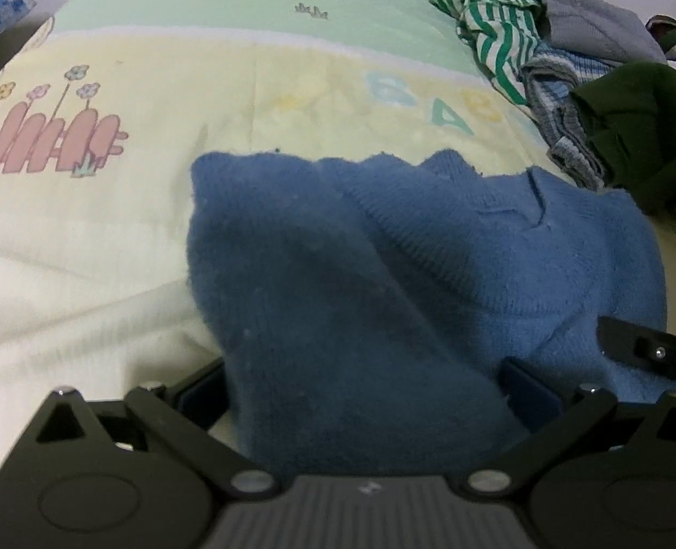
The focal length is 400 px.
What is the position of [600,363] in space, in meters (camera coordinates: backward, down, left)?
(-0.143, 0.039, -0.111)

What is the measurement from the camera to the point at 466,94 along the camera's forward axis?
0.307m

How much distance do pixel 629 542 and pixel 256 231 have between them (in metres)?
0.116

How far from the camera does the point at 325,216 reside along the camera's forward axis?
0.419ft

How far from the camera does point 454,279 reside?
143mm

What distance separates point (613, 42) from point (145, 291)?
1.502ft

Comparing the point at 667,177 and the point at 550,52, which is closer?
the point at 667,177

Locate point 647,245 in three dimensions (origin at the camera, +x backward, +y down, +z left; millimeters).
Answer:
(-179, -16, -173)

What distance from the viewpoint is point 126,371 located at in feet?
0.472

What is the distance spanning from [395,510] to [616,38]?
459mm

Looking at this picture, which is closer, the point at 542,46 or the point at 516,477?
the point at 516,477

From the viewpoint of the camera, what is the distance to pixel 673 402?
70mm

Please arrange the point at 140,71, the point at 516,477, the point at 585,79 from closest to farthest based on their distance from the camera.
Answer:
the point at 516,477 → the point at 140,71 → the point at 585,79

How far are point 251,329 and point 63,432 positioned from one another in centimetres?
6.0

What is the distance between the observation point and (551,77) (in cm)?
31.2

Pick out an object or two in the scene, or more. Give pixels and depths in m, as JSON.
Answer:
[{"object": "blue sweater", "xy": [415, 273], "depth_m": 0.139}, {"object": "printed bed sheet", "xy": [198, 123], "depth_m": 0.213}, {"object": "dark green garment", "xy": [675, 138], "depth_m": 0.248}]

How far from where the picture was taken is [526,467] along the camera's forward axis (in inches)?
2.42

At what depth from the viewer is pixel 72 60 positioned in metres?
0.212
